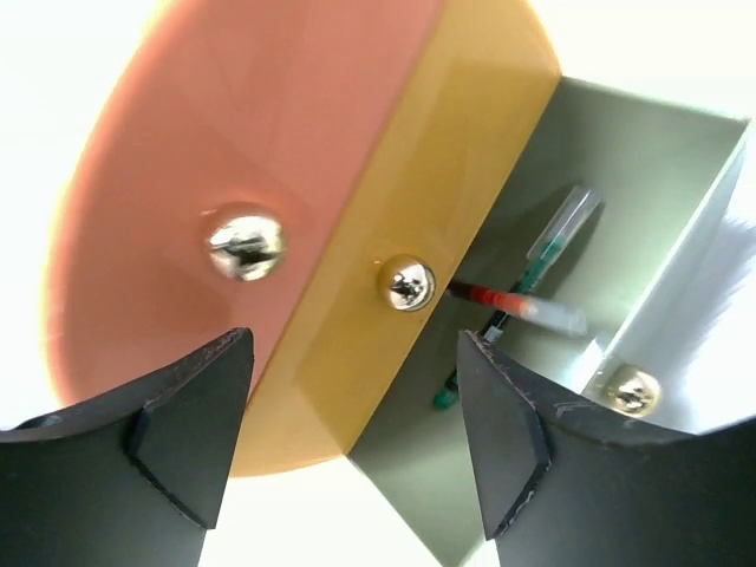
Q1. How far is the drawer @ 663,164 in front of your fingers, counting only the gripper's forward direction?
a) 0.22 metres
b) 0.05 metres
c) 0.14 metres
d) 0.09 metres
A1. d)

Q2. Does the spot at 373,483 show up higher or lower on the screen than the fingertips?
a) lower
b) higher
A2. a)

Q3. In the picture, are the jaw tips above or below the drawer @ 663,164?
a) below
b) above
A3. a)

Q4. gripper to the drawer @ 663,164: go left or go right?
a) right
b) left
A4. a)

